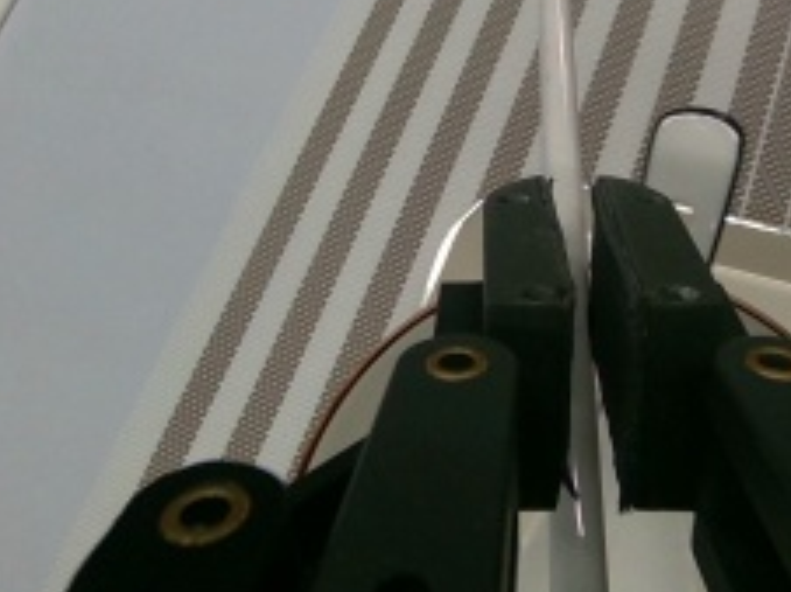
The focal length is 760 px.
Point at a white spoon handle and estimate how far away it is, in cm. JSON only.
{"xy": [691, 173], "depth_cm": 14.1}
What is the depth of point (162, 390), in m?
0.242
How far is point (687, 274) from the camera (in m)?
0.081
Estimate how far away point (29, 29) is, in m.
0.327
